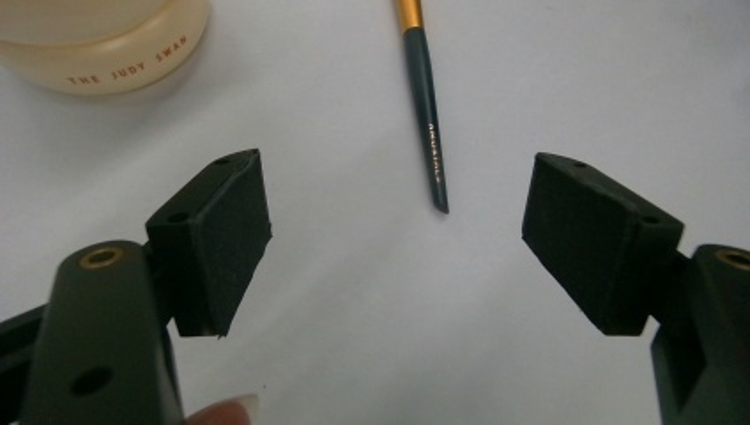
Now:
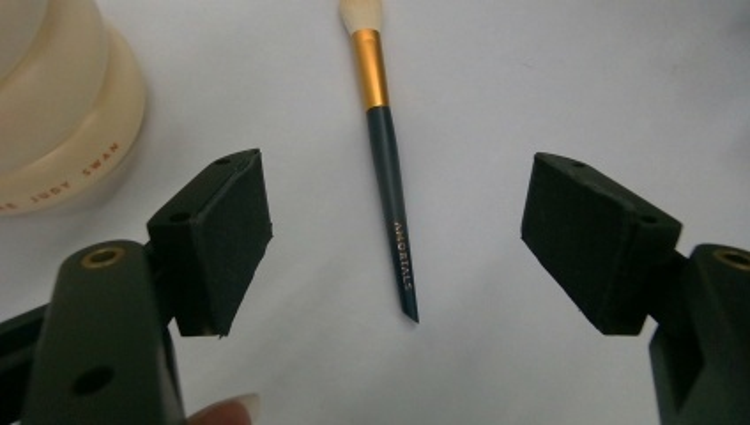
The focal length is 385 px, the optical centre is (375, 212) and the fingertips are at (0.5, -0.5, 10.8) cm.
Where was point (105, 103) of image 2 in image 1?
[173, 6]
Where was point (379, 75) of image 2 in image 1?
[415, 1]
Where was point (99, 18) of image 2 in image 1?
out of view
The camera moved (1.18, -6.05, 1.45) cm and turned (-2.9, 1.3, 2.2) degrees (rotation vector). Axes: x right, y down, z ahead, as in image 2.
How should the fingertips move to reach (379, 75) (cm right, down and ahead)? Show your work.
Same point in image 1: (415, 1)
Lens distortion: small
With the camera's turn undone = (415, 1) rotated by (2.9, -1.3, -2.2) degrees = (399, -26)
Shift in y = -26 - 75 = -101 px
Pixels from centre = -26 - 212 = -238 px
Depth = (focal length × move down - pixels from centre × move ahead) / shift = (385 × (-6.05) - (-238) × 1.45) / (-101) = (-2329.25 - (-345.1)) / (-101) = -1984.15 / (-101) = 19.6 cm
Right of the camera = (x - centre x) × depth / focal length = (379 - 375) × 19.6 / 385 = 0.2 cm
Down from the camera = (y - centre y) × depth / focal length = (75 - 212) × 19.6 / 385 = -7.0 cm
Offset = (right, down, depth) - fingertips = (0.2, -7.0, 19.6) - (0.5, -0.5, 10.8) = (-0.3, -6.5, 8.8) cm
Between the fingers? no
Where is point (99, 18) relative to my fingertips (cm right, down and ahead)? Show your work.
Same point in image 1: out of view, so can't triangulate
Depth ≈ 14.9 cm
Right of the camera = (x - centre x) × depth / focal length = (99 - 375) × 14.9 / 385 = -10.7 cm
Down from the camera = (y - centre y) × depth / focal length = (18 - 212) × 14.9 / 385 = -7.5 cm
Offset = (right, down, depth) - fingertips = (-10.7, -7.5, 14.9) - (0.5, -0.5, 10.8) = (-11.2, -7.0, 4.1) cm
Between the fingers? no
